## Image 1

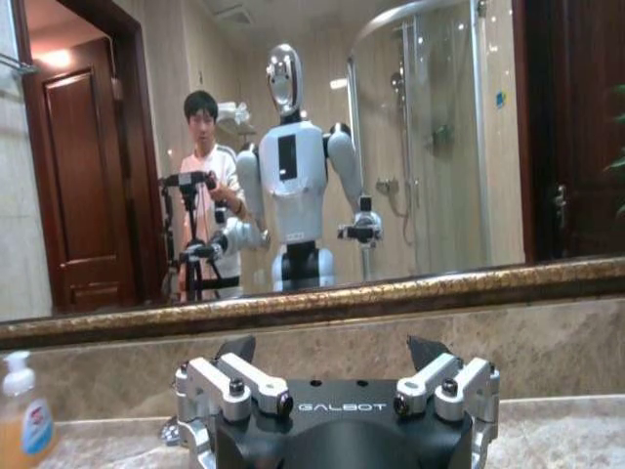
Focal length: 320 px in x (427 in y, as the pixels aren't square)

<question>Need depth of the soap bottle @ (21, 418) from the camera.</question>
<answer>55 centimeters</answer>
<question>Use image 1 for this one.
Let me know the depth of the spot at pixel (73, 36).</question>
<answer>191 centimeters</answer>
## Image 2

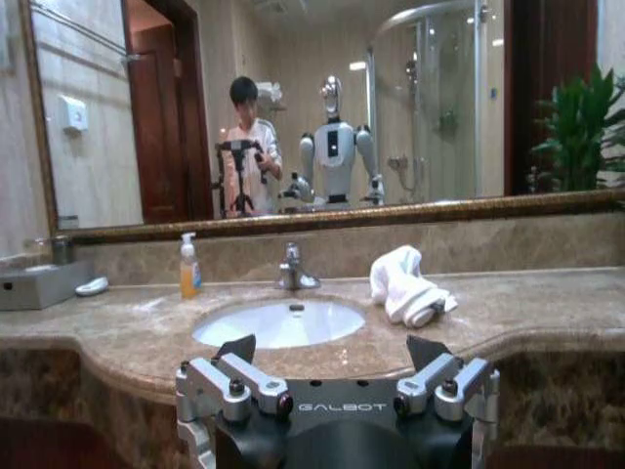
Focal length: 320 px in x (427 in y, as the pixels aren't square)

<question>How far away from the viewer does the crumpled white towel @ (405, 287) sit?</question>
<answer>67 centimeters</answer>
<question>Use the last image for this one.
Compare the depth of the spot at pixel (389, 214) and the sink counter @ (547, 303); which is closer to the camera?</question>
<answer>the sink counter @ (547, 303)</answer>
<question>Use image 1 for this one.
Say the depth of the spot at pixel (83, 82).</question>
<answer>200 centimeters</answer>
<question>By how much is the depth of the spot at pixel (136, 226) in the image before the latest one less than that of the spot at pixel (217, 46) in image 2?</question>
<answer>41 centimeters</answer>
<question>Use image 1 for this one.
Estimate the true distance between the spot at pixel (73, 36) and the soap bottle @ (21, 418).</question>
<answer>204 centimeters</answer>
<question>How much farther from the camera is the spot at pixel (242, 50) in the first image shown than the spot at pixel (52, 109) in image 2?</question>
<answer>160 centimeters</answer>
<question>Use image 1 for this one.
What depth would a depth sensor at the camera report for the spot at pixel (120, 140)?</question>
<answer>202 centimeters</answer>
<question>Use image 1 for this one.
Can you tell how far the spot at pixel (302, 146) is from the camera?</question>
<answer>127 centimeters</answer>
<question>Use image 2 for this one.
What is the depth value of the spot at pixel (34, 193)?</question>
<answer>126 centimeters</answer>
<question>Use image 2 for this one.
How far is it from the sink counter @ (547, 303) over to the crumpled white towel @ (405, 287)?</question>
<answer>32 centimeters</answer>
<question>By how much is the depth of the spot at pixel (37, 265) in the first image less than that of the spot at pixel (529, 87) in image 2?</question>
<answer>46 centimeters</answer>
